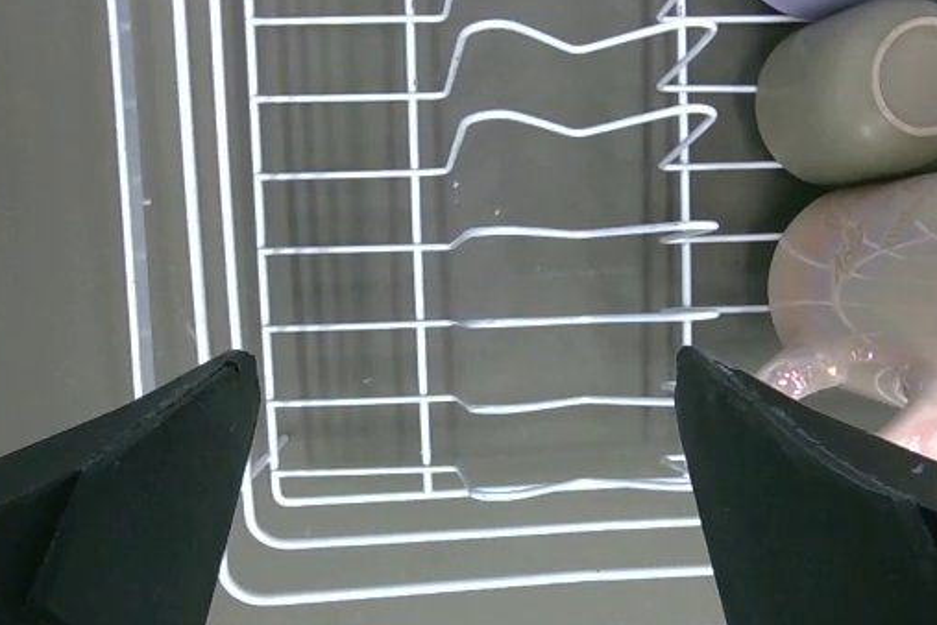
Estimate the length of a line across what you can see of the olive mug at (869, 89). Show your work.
Physical span ≈ 5.9 cm
Endpoints: (849, 10), (892, 175)
Span in the image = √((892 − 849)² + (175 − 10)²) = 171 px
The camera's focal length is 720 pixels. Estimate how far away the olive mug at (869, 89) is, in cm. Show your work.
Distance from the camera = focal length × physical span / span in the image = 720 × 5.9 / 171 = 24.8 cm
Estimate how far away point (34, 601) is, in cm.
7.5
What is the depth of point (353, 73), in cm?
29.9
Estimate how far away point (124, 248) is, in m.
0.301
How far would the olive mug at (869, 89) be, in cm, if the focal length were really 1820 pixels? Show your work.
Distance from the camera = focal length × physical span / span in the image = 1820 × 5.9 / 171 = 62.8 cm
